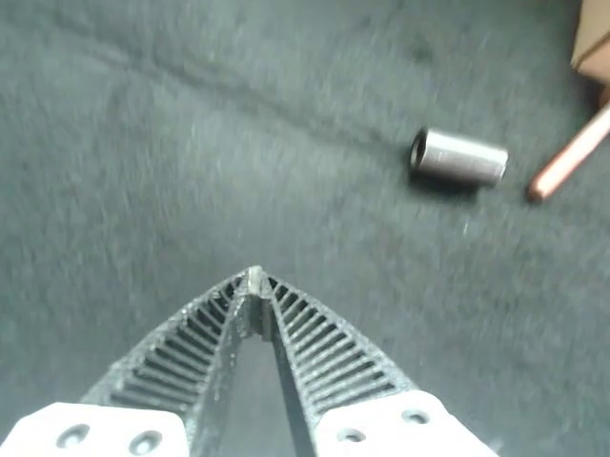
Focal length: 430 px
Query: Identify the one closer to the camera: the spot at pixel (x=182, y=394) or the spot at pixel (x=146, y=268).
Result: The spot at pixel (x=182, y=394)
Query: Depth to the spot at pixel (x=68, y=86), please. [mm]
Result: 171 mm
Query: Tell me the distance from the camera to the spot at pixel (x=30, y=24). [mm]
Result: 175 mm
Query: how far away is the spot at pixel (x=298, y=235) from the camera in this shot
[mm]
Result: 171 mm
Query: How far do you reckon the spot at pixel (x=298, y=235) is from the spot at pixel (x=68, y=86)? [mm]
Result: 108 mm
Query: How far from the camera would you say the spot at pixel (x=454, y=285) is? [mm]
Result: 177 mm
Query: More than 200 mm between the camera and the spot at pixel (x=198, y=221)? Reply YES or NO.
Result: NO
